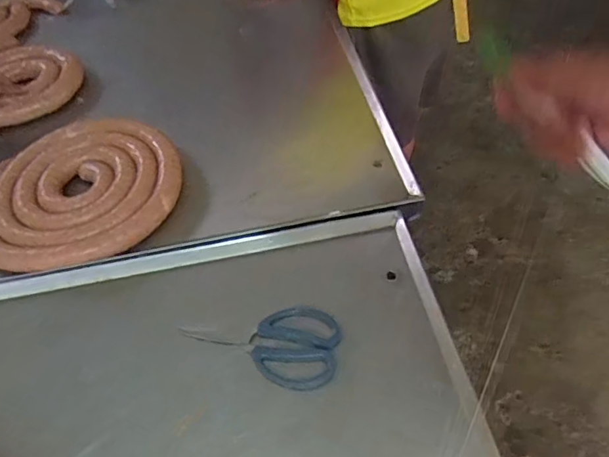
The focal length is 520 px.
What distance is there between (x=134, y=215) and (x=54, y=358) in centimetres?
20.3

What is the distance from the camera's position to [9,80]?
925 millimetres

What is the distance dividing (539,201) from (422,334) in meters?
1.353

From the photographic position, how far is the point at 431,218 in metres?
1.752

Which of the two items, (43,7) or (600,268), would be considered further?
(600,268)

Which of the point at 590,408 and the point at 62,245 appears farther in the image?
the point at 590,408

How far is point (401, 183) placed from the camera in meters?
0.758

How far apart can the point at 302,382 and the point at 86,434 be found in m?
0.236

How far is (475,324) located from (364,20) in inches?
36.39

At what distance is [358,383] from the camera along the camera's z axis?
1.902ft

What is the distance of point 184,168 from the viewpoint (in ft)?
2.562

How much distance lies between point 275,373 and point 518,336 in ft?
3.559

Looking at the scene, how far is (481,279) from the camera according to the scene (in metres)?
1.616

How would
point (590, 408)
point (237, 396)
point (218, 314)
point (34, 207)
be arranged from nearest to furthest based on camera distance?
point (237, 396) < point (218, 314) < point (34, 207) < point (590, 408)

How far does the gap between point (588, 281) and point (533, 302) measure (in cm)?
20.3

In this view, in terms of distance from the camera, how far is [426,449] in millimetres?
528

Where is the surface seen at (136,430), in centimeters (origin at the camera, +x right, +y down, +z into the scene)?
(-18.1, 21.7, 56.4)

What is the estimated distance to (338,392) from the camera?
1.878 ft

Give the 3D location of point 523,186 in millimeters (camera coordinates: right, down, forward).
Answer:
(776, -150, 1826)

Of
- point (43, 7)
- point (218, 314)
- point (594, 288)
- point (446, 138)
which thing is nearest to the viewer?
point (218, 314)

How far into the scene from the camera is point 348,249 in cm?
69.5

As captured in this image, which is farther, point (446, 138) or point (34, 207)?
point (446, 138)

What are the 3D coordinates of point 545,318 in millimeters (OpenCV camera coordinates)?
(694, 260, 1483)
